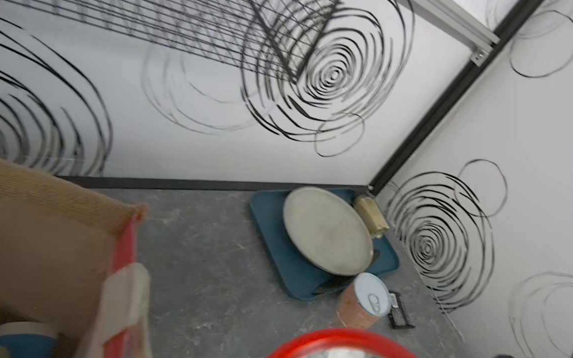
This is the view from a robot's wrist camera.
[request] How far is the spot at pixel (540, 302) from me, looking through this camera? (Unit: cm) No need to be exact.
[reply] 56
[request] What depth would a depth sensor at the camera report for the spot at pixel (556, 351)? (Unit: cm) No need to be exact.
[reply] 53
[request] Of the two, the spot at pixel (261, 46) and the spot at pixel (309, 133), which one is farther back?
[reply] spot at pixel (309, 133)
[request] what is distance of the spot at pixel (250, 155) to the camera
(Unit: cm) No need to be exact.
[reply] 67
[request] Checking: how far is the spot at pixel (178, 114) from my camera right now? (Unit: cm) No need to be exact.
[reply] 56
